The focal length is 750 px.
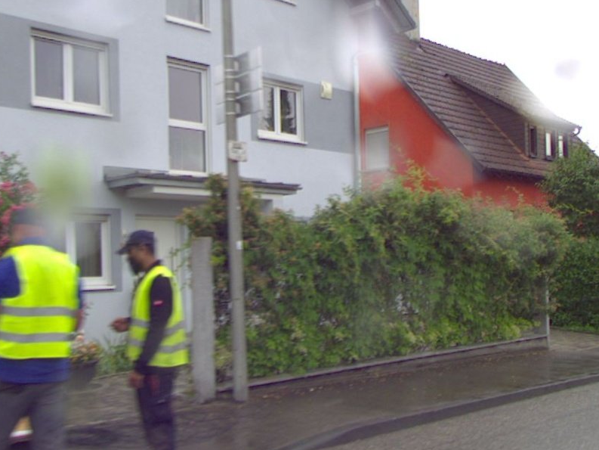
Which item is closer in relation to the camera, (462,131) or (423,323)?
(423,323)

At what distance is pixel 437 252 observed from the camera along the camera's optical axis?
1068 cm

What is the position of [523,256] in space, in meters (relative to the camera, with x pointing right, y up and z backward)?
(3.56, -0.50, -12.24)

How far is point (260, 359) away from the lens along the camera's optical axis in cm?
847

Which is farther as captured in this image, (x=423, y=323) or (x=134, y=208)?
(x=134, y=208)

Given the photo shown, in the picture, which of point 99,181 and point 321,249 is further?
point 99,181

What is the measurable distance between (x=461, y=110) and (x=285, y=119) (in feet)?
28.3

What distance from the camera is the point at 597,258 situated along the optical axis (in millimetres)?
17072

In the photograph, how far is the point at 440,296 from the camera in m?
10.7

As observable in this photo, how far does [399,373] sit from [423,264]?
1.70 meters

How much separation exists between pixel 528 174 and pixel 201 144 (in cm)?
1245

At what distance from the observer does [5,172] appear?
1100cm

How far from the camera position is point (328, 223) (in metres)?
9.27

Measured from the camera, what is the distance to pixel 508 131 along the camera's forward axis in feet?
79.4

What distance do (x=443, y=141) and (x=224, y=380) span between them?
49.8 ft

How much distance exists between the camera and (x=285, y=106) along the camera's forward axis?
1645cm

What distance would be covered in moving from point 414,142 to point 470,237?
38.3 ft

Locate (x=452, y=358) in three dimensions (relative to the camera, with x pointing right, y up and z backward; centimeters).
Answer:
(221, -185, -1095)

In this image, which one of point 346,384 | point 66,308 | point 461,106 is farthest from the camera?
point 461,106

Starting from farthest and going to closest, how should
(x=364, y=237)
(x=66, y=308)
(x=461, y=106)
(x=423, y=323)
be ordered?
1. (x=461, y=106)
2. (x=423, y=323)
3. (x=364, y=237)
4. (x=66, y=308)

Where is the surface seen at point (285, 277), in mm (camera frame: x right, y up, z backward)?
(-156, -572, -8542)

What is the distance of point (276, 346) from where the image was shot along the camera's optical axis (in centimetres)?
853

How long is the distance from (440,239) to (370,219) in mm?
1857
